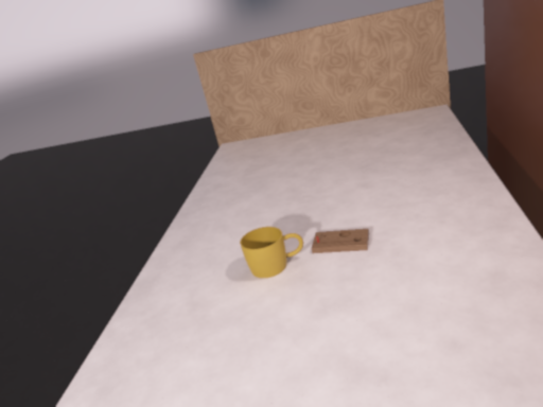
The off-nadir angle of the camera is 65 deg.
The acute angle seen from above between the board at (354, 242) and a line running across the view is 14 deg.
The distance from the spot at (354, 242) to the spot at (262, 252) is 0.200 metres.
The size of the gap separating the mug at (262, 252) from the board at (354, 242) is 0.024 metres.
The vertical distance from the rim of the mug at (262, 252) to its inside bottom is 0.067 metres.
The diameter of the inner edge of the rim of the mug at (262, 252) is 0.084 metres.
